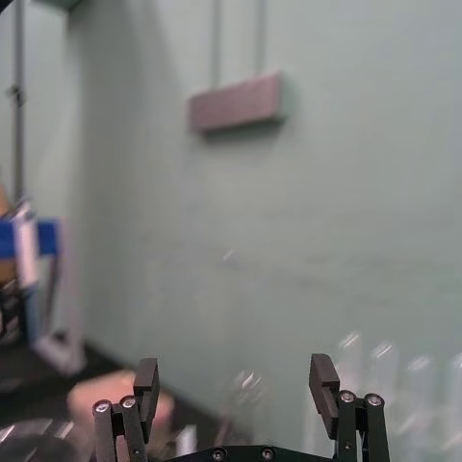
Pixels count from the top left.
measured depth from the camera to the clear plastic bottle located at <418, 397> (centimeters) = 22.8
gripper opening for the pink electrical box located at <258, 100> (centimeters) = 9.2
